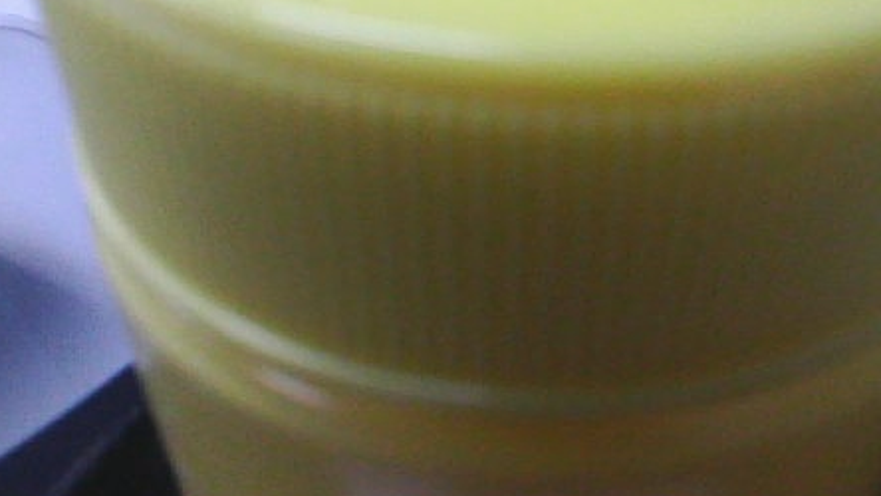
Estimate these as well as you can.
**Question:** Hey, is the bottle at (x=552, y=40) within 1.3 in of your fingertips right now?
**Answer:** no

